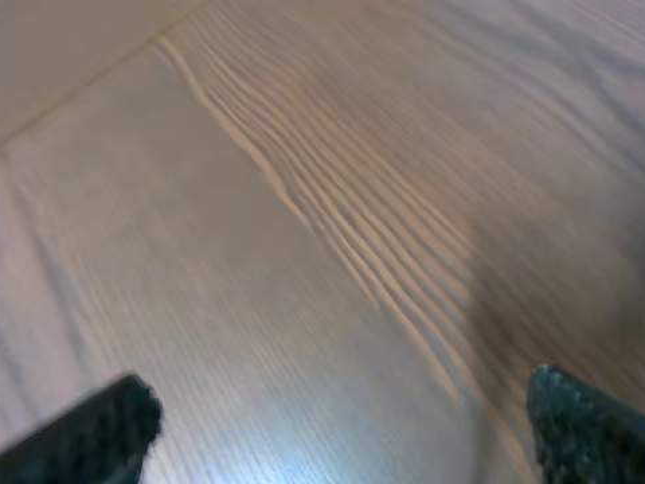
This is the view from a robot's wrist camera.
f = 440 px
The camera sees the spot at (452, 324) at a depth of 10.9 in.
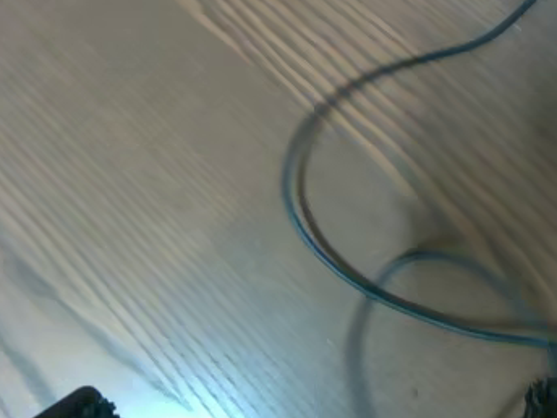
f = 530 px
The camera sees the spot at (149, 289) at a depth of 12.8 in.
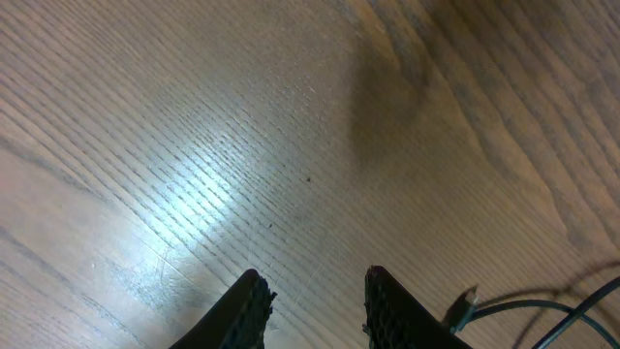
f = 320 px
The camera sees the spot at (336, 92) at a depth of 7.3 in.
